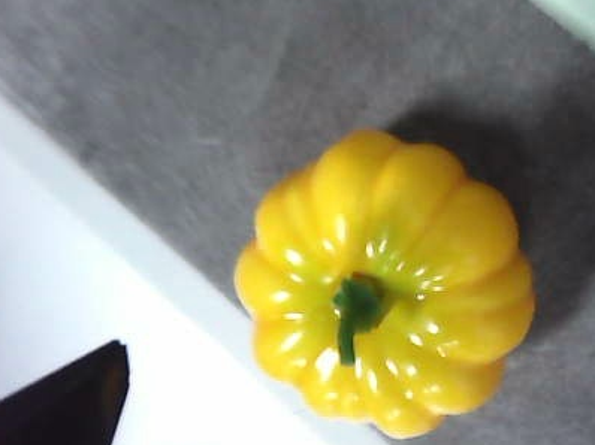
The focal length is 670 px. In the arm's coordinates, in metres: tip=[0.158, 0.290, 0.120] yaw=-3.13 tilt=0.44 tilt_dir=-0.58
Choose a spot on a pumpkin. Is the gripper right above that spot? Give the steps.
Pumpkin: pixel (383, 282)
Spot straight below the gripper: (447, 298)
Error right in the image ≈ -0.016 m
Error up in the image ≈ 0.002 m
Image right, in the arm's axes = (cos(yaw), sin(yaw)) = (cos(-3.13), sin(-3.13)) = (-1.000, -0.012)
Image up, in the arm's axes = (-sin(yaw), cos(yaw)) = (0.012, -1.000)
Move = error right · image right + error up · image up = -0.016 · (-1.000, -0.012) + 0.002 · (0.012, -1.000) = (0.016, -0.002) m
Target = tip + move = (0.158, 0.290) + (0.016, -0.002) = (0.174, 0.288) m
Length of the move = √(0.016² + (-0.002)²) = 0.016 m
Lined up (within 0.02 m)? 0.016 < 0.02, so yes
